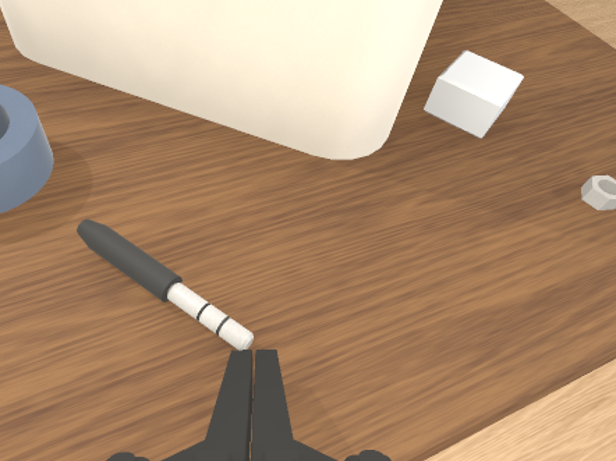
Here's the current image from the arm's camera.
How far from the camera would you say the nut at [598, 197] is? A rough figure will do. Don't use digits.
Nineteen centimetres.
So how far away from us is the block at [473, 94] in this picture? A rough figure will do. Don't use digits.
Twenty centimetres.
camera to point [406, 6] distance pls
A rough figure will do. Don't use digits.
Fifteen centimetres.
